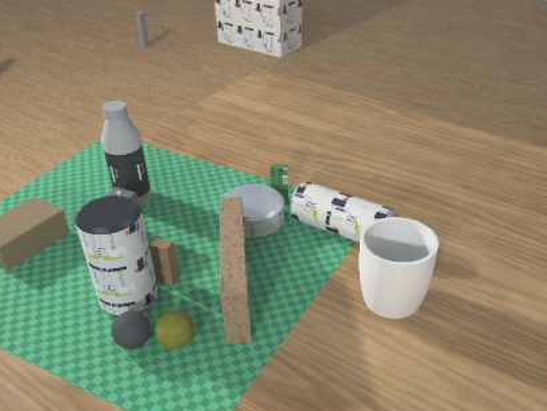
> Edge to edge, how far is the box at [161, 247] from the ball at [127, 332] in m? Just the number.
0.073
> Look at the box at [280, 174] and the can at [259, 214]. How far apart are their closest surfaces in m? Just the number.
0.009
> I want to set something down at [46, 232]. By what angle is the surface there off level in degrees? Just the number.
90
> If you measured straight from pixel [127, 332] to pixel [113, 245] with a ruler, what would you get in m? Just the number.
0.088
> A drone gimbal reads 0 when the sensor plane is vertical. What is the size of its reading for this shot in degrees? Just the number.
35
